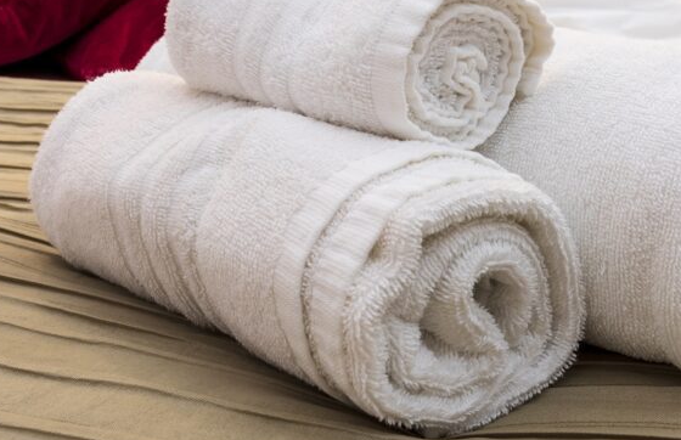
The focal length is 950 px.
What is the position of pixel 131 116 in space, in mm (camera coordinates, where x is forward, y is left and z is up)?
(687, 152, 76)

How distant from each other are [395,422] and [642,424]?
0.44 ft

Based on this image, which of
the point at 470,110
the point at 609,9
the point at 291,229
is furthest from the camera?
the point at 609,9

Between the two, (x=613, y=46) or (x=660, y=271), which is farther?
(x=613, y=46)

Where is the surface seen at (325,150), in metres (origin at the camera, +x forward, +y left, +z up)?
(0.54, 0.01, 0.04)

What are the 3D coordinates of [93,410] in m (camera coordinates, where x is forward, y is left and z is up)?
(0.52, 0.13, -0.10)

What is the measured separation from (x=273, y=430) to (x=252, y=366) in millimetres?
80

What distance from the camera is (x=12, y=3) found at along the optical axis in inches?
50.6

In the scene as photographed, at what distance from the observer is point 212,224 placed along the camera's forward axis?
546 millimetres

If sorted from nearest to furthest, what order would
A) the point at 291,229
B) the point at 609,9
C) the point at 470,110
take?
the point at 291,229 < the point at 470,110 < the point at 609,9

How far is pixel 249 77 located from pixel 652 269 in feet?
0.92

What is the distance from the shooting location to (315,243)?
485 millimetres

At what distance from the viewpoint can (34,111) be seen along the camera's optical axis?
44.4 inches

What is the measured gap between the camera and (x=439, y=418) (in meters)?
0.51

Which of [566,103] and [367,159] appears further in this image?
[566,103]

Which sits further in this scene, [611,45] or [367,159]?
[611,45]

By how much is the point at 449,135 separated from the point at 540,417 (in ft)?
0.56

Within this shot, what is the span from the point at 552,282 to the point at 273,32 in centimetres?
24

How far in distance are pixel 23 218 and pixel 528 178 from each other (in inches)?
17.7

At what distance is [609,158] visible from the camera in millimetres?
569

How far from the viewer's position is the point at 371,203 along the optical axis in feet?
1.58

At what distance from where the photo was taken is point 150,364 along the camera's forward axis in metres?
0.58

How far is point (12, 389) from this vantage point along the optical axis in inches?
21.3
